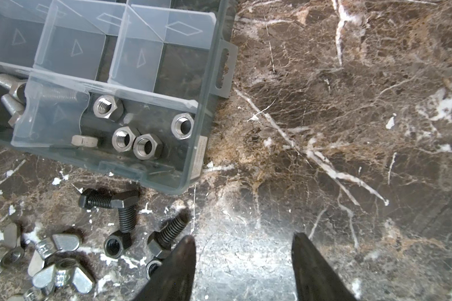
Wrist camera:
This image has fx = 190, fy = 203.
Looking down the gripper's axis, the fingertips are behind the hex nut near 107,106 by 13.9cm.
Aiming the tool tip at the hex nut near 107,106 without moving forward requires 14.7cm to the left and 2.0cm up.
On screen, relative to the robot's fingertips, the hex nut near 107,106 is higher.
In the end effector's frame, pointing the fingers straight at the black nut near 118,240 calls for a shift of 12.1cm to the left and 8.2cm down.
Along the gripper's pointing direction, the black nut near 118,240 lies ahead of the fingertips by 6.3cm.
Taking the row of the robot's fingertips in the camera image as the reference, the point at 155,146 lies above it.
